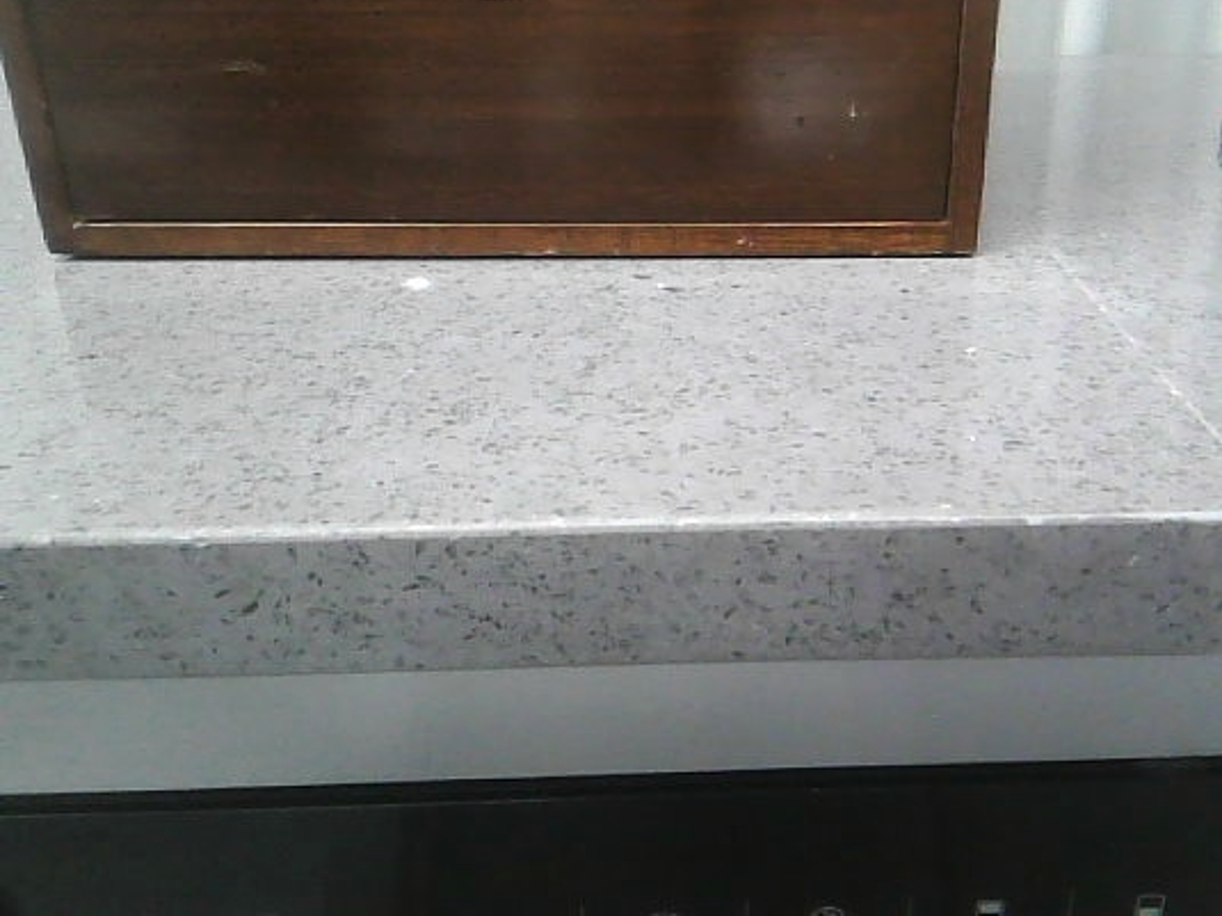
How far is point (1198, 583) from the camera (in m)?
0.266
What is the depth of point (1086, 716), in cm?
30.6
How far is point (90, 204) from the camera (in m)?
0.413
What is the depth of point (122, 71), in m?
0.395
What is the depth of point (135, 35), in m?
0.391
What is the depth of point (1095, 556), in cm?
26.3
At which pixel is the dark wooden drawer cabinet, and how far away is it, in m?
(302, 39), 0.392 m
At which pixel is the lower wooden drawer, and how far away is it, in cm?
(183, 78), 39.7 cm
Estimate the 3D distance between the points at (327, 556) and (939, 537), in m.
0.141
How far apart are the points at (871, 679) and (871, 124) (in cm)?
19.8
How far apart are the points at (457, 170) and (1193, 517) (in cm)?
27.4
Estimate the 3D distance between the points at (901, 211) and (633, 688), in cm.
20.4
